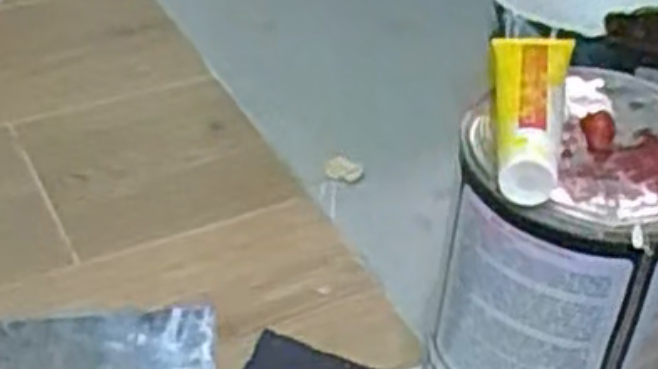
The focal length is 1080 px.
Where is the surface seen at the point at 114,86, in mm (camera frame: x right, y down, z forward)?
(-206, -95, 1038)

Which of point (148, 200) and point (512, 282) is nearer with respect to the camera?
point (512, 282)

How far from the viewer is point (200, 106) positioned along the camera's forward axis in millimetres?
1005

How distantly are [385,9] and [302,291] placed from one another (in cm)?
65.9

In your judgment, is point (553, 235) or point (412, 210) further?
point (412, 210)

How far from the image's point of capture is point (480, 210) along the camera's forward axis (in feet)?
2.04

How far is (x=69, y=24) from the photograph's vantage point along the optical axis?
3.713 ft

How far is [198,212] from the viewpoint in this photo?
0.89m

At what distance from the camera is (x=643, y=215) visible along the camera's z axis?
1.946ft

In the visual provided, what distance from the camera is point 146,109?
0.99 meters

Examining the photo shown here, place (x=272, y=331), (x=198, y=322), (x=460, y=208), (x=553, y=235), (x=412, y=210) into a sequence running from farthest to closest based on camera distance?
(x=412, y=210), (x=272, y=331), (x=460, y=208), (x=553, y=235), (x=198, y=322)

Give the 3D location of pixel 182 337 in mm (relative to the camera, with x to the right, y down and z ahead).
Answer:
(-52, 54, 377)

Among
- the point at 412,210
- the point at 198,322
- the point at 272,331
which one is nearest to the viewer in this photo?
the point at 198,322

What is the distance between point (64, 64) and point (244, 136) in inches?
8.69

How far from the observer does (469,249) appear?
647 millimetres

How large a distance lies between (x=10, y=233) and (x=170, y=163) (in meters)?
0.15

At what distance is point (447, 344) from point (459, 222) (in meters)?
0.10

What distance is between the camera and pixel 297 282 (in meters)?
0.83

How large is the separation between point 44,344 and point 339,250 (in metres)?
0.52

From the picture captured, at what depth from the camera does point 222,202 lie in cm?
90.1

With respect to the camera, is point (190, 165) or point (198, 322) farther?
point (190, 165)

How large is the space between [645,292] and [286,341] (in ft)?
0.92

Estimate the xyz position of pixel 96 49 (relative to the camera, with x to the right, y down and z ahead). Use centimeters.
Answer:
(-23.7, -13.8, 109.8)
